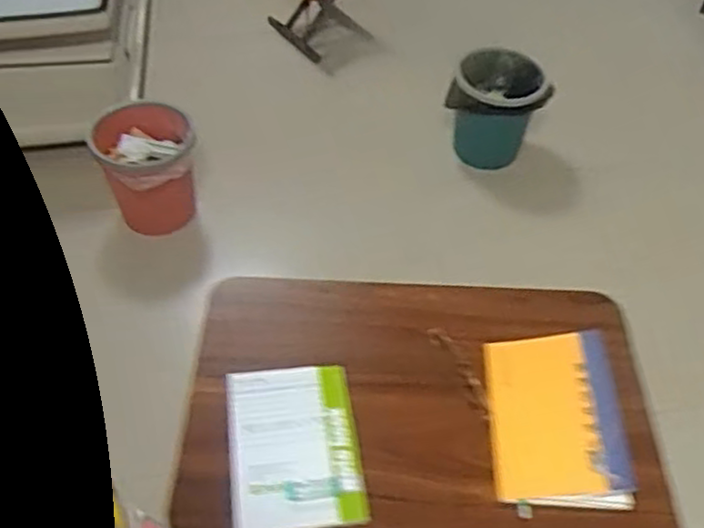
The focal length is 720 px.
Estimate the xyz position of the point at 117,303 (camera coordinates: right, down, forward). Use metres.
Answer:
(-0.565, 0.095, 1.740)

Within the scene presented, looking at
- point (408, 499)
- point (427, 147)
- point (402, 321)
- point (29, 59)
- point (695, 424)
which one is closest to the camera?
point (408, 499)

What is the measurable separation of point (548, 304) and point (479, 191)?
3.962 ft

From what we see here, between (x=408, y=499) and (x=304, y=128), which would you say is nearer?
(x=408, y=499)

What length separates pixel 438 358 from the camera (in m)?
0.896

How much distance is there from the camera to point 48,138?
1.883 meters

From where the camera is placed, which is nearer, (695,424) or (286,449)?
(286,449)

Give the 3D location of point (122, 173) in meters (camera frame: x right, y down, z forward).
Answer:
(-0.518, -0.204, 1.627)

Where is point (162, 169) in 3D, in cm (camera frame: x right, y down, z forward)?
(-42.3, -21.0, 160.8)

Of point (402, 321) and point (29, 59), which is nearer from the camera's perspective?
point (402, 321)

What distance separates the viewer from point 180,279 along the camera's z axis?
174.7cm

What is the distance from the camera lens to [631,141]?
2.281m

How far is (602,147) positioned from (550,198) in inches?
16.48

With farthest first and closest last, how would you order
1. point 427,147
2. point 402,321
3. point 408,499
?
point 427,147 > point 402,321 > point 408,499

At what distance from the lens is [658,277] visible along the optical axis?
2161 millimetres

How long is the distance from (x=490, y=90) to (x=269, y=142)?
2.596 ft

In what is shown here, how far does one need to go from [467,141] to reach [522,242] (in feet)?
1.394

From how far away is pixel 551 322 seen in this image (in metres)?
0.923

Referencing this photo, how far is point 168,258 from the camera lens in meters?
1.766

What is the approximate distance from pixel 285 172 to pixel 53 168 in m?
0.749

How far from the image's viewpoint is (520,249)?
2.230 metres

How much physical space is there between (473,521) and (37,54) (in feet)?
4.959

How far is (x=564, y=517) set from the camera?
776 mm
